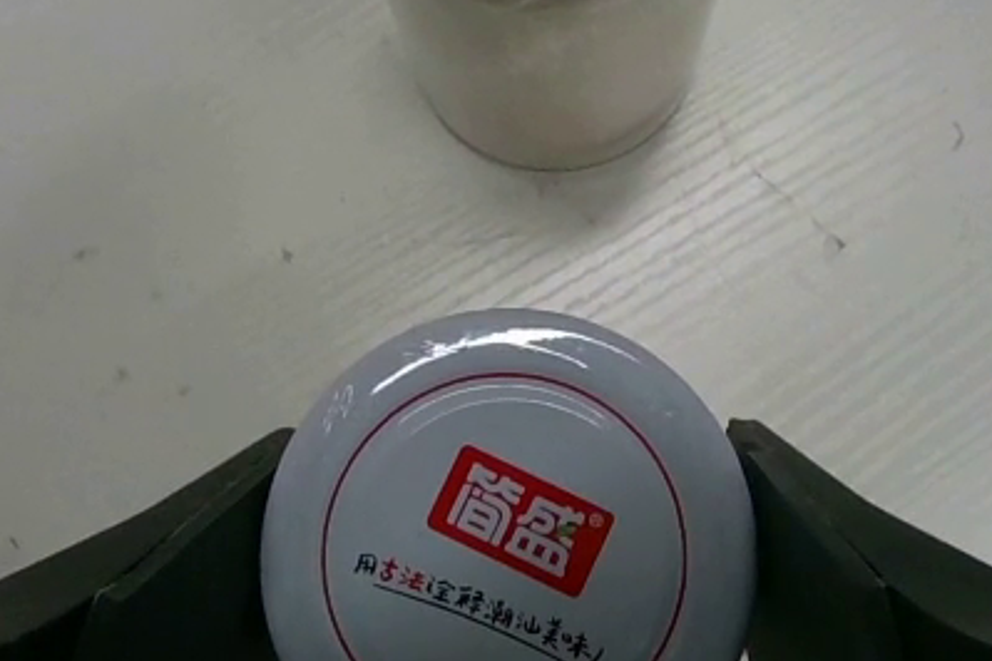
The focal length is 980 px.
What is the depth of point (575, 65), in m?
0.165
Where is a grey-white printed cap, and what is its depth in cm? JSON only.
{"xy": [510, 562], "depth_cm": 10.8}
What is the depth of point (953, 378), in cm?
21.5
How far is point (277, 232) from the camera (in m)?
0.223
